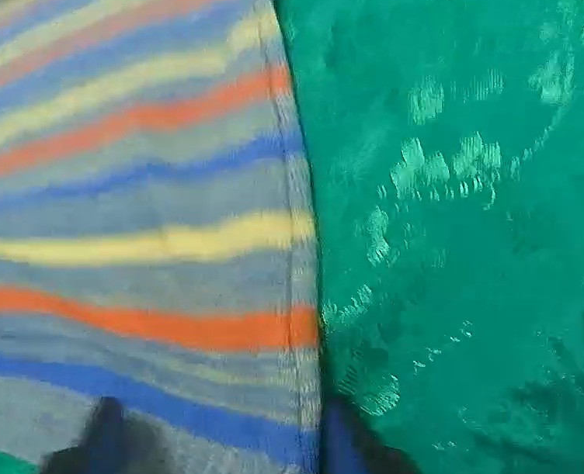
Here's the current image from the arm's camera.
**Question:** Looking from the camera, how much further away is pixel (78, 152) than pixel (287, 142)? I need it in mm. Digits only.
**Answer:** 37

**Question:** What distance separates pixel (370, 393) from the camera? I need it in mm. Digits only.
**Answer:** 117

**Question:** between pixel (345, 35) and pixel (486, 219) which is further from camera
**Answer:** pixel (345, 35)

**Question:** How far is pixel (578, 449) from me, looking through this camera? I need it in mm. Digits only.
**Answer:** 103

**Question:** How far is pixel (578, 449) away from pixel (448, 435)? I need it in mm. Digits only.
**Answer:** 39

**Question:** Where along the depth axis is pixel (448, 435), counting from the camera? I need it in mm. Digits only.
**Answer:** 109

